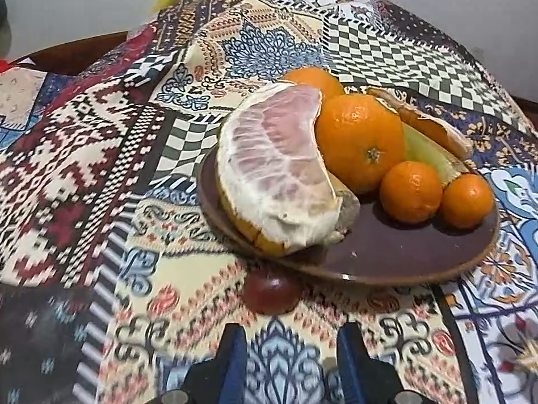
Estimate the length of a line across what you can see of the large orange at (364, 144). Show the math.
Actual span ≈ 5.3 cm
Edge pixels: (322, 105), (390, 168)
Apparent span = √((390 - 322)² + (168 - 105)²) = 93 px
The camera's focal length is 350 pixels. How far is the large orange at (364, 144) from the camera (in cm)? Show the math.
Distance from the camera = focal length · actual span / apparent span = 350 · 5.3 / 93 = 19.9 cm
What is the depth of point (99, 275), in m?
0.15
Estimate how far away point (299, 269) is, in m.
0.15
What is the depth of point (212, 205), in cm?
17.8
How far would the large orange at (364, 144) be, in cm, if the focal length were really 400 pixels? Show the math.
Distance from the camera = focal length · actual span / apparent span = 400 · 5.3 / 93 = 22.8 cm
